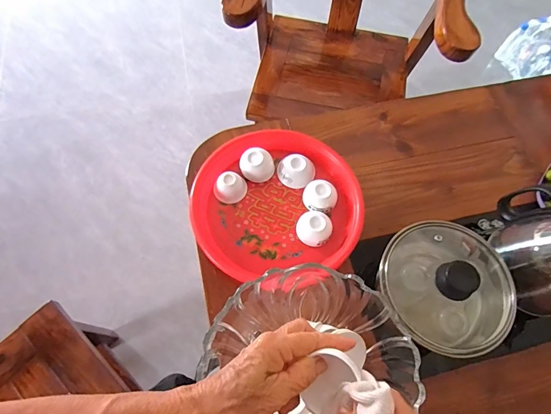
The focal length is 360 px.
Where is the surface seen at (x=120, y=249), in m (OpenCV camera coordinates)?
(-0.550, 0.152, 1.263)

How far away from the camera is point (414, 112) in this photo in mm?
655

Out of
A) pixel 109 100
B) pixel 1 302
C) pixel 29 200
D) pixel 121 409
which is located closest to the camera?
pixel 121 409

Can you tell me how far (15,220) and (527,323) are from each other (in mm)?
1542

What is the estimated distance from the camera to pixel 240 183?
0.553 metres

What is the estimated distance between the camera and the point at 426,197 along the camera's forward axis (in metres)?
0.581

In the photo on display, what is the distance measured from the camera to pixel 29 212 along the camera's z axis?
1320 millimetres

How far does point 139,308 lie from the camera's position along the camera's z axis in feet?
3.878

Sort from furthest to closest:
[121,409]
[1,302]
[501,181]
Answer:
[1,302], [501,181], [121,409]

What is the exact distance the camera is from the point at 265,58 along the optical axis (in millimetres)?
1156

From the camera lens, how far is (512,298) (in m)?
0.425

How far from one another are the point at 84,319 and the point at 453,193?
1151 millimetres

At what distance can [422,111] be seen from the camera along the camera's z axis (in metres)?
0.655

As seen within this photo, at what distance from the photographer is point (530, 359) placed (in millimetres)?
484

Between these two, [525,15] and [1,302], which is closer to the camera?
[1,302]

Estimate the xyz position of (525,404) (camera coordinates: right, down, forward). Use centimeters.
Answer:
(32.0, 25.4, 45.7)

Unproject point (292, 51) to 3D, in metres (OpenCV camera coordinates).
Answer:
(0.055, -0.507, 1.163)

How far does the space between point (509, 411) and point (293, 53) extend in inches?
41.84

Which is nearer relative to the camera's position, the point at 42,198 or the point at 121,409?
the point at 121,409

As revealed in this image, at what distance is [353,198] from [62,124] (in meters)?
1.412

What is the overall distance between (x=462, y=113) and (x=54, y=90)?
5.317 feet

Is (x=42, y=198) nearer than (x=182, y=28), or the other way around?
(x=42, y=198)

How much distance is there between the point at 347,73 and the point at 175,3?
1235 millimetres
